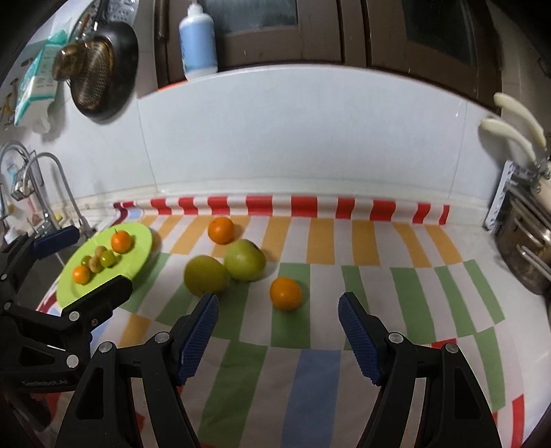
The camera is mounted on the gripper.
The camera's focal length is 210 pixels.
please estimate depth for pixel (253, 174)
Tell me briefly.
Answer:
From where the picture was taken, pixel (253, 174) is about 34.8 centimetres away.
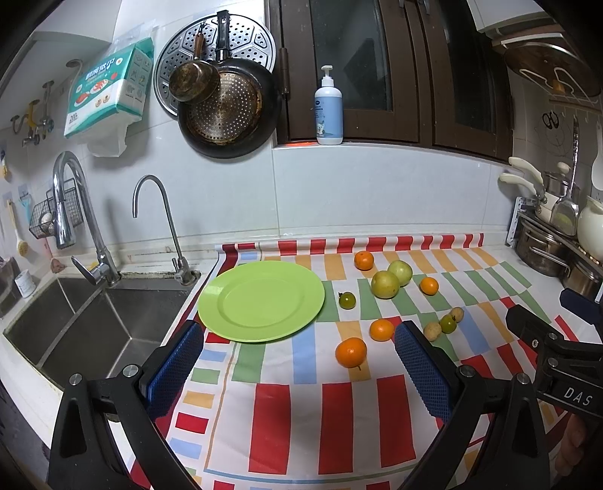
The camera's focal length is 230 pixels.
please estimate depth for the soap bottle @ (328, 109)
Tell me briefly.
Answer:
From where the picture was taken, the soap bottle @ (328, 109) is about 41.5 centimetres away.
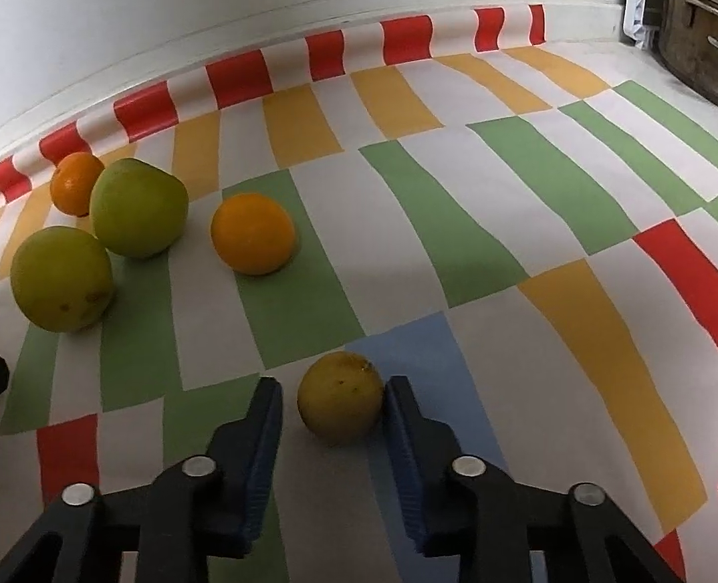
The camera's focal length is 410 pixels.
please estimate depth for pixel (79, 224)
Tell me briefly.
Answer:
From where the picture was taken, pixel (79, 224) is about 21.4 centimetres away.
